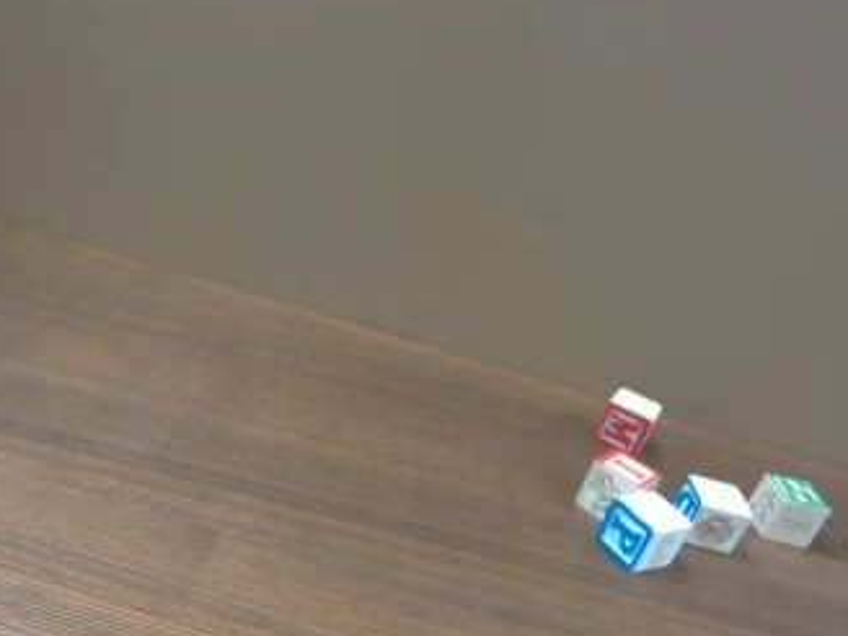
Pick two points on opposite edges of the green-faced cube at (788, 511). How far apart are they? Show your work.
True size ≈ 3.9 cm
Endpoints: (780, 542), (797, 479)
Apparent size = √((797 − 780)² + (542 − 479)²) = 65 px
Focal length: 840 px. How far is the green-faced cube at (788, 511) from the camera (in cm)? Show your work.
Depth = focal length × true size ÷ apparent size = 840 × 3.9 ÷ 65 = 50.4 cm
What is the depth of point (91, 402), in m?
0.464
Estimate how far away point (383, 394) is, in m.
0.553
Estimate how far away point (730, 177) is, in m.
0.554
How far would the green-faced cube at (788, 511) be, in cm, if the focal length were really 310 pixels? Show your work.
Depth = focal length × true size ÷ apparent size = 310 × 3.9 ÷ 65 = 18.6 cm
